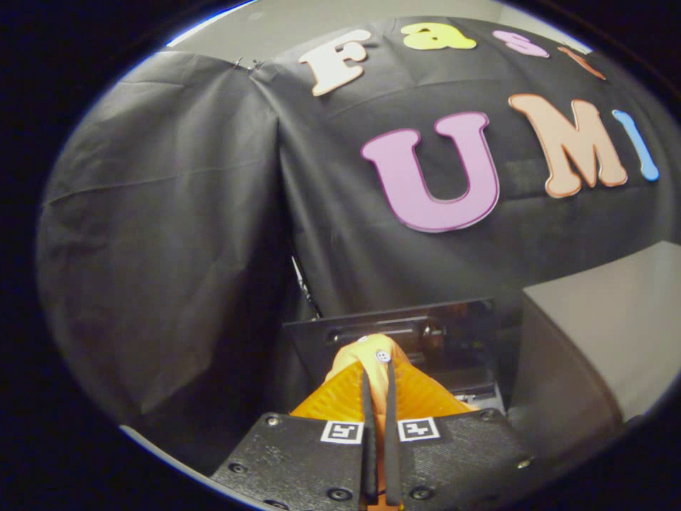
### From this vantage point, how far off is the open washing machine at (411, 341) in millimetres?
Around 301 mm.

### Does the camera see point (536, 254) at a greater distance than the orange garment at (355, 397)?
Yes.

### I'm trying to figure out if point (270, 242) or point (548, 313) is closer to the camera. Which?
That's point (548, 313).

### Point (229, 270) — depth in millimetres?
Estimated at 379 mm.

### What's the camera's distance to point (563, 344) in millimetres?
Looks like 115 mm.

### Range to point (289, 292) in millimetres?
553 mm or so.

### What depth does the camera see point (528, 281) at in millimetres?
415 mm from the camera.

